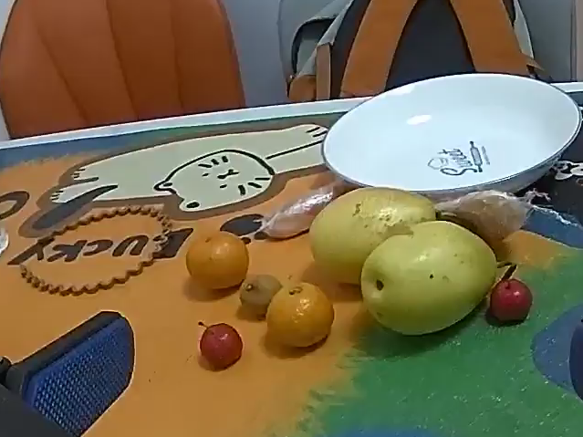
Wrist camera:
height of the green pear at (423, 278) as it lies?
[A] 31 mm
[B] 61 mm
B
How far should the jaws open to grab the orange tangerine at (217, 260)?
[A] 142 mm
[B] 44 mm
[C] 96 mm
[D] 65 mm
B
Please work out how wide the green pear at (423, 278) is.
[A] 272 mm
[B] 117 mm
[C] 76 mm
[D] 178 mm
C
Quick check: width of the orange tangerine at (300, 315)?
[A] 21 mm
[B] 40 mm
B
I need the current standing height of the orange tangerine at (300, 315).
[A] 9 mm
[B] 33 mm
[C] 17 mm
B
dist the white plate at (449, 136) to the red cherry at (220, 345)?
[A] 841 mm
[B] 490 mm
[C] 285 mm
C
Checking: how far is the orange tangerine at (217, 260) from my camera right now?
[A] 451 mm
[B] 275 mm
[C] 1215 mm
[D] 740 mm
A
